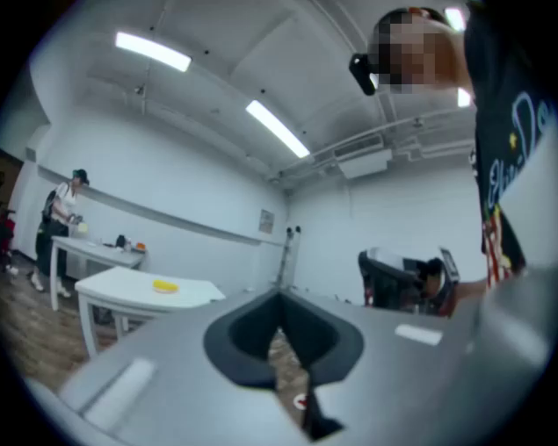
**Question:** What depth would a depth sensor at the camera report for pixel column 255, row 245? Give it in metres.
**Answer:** Roughly 3.11 m.

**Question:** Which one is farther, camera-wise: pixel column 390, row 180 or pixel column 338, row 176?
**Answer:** Pixel column 338, row 176.

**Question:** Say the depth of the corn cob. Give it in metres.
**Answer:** Roughly 0.63 m.

